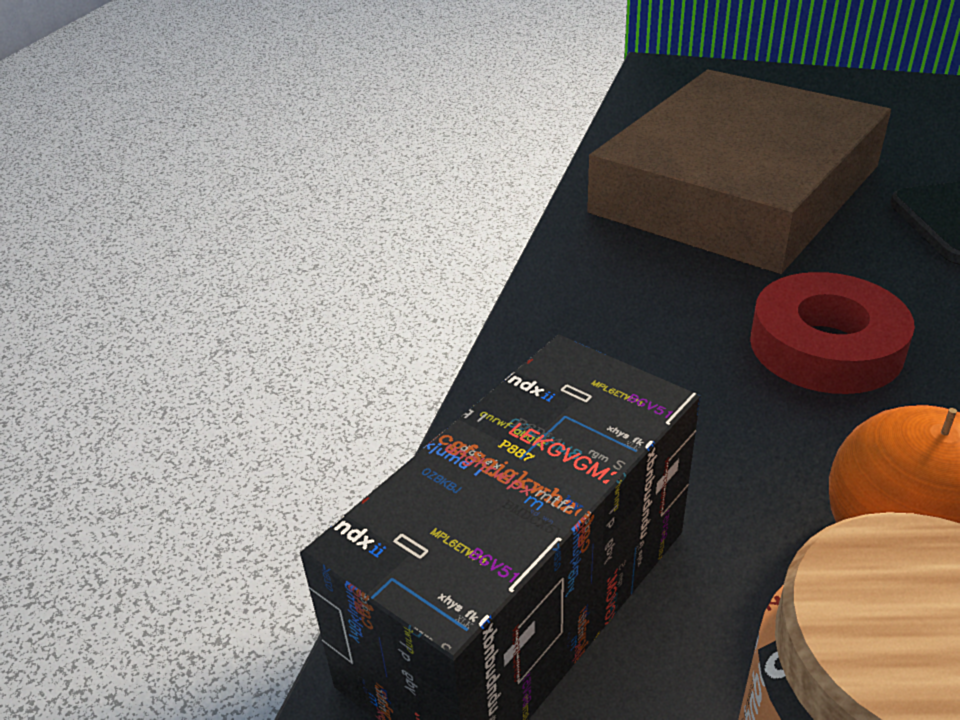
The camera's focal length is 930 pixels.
Prompt: please estimate depth for the surface at x=604, y=589
[centimeters] A rough figure will do. Spell it out.
Response: Thirty-one centimetres

Prompt: In this image, which is closer: the box @ x=505, y=541 or the surface at x=584, y=106?
Response: The box @ x=505, y=541

Prompt: farther from camera: the surface at x=538, y=654 or the surface at x=304, y=169?
Response: The surface at x=304, y=169

Prompt: is the surface at x=626, y=467 nearer to camera compared to the surface at x=354, y=283
(yes/no)
Response: Yes

Prompt: Distance, the surface at x=584, y=106 to the box @ x=505, y=541, in centimeters? A rough figure will do. Spell it out.
Response: Two hundred fourteen centimetres

Prompt: Work out how far the surface at x=464, y=19 is from the camera's viewpoint. [centimeters] A rough figure will do. Spell it out.
Response: Two hundred eighty-two centimetres

